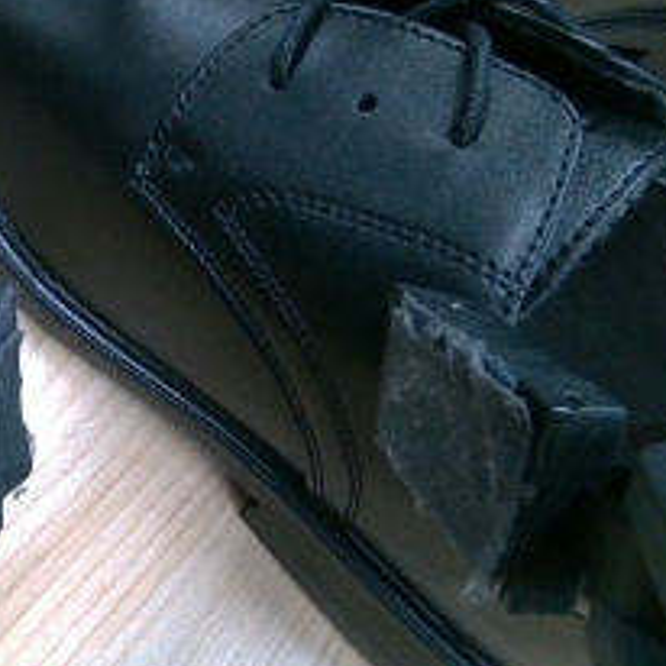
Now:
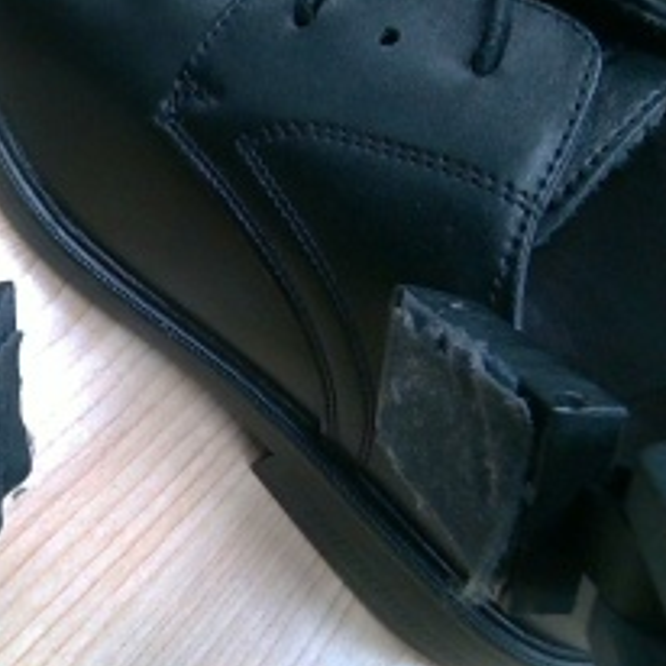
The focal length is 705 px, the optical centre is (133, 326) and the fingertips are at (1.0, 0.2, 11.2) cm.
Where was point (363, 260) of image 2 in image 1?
[345, 333]
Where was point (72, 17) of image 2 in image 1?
[44, 70]
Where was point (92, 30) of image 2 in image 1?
[64, 84]
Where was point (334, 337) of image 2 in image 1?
[318, 406]
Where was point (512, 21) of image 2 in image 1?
[491, 89]
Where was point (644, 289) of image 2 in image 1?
[628, 334]
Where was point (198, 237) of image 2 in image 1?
[178, 298]
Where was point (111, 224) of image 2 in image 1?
[90, 279]
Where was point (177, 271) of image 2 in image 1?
[158, 328]
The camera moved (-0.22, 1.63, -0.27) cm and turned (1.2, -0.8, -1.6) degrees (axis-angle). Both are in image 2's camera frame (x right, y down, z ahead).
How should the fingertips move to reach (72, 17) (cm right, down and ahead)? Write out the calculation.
In image 1: (44, 70)
Lens distortion: small
Without the rotation = (44, 70) rotated by (-1.2, 0.8, 1.6) degrees = (62, 85)
Shift in y = 85 - 17 = 68 px
Pixels from centre = 85 - 326 = -241 px
Depth = (focal length * move down - pixels from centre * move ahead) / shift = (705 * 1.63 - (-241) * (-0.27)) / 68 = (1149.15 - 65.07) / 68 = 1084.08 / 68 = 15.9 cm
Right of the camera = (x - centre x) * depth / focal length = (72 - 133) * 15.9 / 705 = -1.4 cm
Down from the camera = (y - centre y) * depth / focal length = (17 - 326) * 15.9 / 705 = -7.0 cm
Offset = (right, down, depth) - fingertips = (-1.4, -7.0, 15.9) - (1.0, 0.2, 11.2) = (-2.4, -7.2, 4.7) cm
Would closing now pinch that exact spot? no
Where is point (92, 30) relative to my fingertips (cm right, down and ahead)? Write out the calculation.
In image 1: (64, 84)
Lens distortion: small
Without the rotation = (64, 84) rotated by (-1.2, 0.8, 1.6) degrees = (81, 99)
Shift in y = 99 - 30 = 69 px
Pixels from centre = 99 - 326 = -227 px
Depth = (focal length * move down - pixels from centre * move ahead) / shift = (705 * 1.63 - (-227) * (-0.27)) / 69 = (1149.15 - 61.29) / 69 = 1087.86 / 69 = 15.8 cm
Right of the camera = (x - centre x) * depth / focal length = (92 - 133) * 15.8 / 705 = -0.9 cm
Down from the camera = (y - centre y) * depth / focal length = (30 - 326) * 15.8 / 705 = -6.6 cm
Offset = (right, down, depth) - fingertips = (-0.9, -6.6, 15.8) - (1.0, 0.2, 11.2) = (-1.9, -6.8, 4.6) cm
Would closing now pinch that exact spot? no
